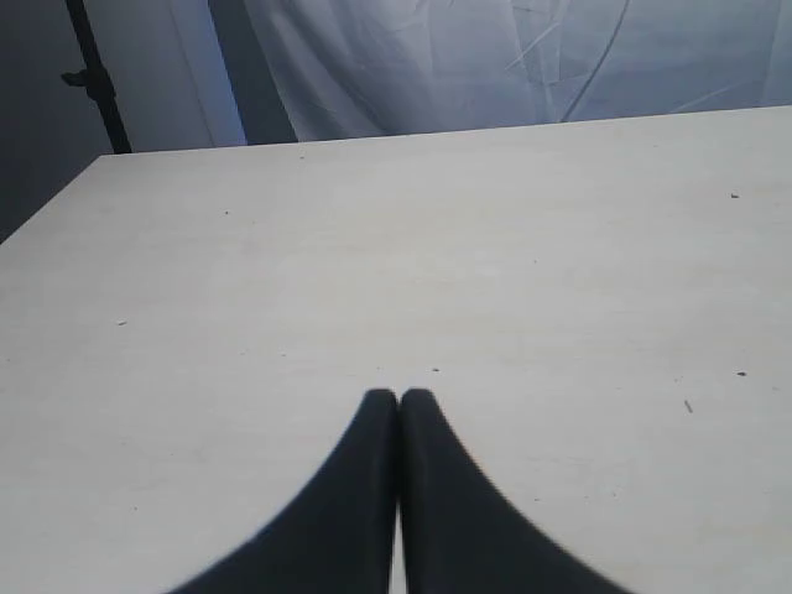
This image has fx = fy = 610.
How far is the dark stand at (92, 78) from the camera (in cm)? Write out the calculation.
Physical span ≈ 4.7 cm
Endpoints: (71, 86), (107, 73)
Apparent span = √((107 - 71)² + (86 - 73)²) = 38 px
Depth = focal length · physical span / apparent span = 610 · 4.7 / 38 = 75.4 cm
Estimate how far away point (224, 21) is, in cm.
95.3
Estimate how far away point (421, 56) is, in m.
0.814
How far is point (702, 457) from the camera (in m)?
0.305
